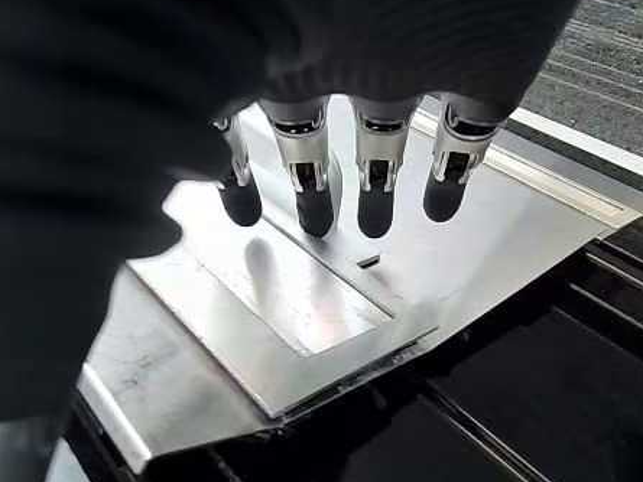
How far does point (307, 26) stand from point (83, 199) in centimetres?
3.7

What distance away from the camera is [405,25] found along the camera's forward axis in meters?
0.070

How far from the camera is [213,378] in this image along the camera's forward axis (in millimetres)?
102

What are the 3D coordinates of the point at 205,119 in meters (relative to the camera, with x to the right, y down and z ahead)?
(-0.015, -0.015, 0.063)

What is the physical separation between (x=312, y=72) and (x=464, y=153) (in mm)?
61

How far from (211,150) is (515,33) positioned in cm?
4.9

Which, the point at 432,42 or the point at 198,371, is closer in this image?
the point at 432,42

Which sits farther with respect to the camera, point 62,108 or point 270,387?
point 270,387

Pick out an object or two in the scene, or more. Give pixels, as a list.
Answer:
- dark tub (555, 439)

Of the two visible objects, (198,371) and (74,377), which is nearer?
(74,377)

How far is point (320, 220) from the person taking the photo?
0.497 ft

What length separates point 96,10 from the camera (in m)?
0.053

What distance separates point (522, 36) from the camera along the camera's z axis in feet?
0.240

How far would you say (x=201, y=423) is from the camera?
92 millimetres

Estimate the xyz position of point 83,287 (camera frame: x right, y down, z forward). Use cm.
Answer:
(-3.0, 0.6, 5.9)

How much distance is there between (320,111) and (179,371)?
7.1 cm

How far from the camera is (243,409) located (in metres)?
0.096

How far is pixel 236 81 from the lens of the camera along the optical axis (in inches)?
2.49
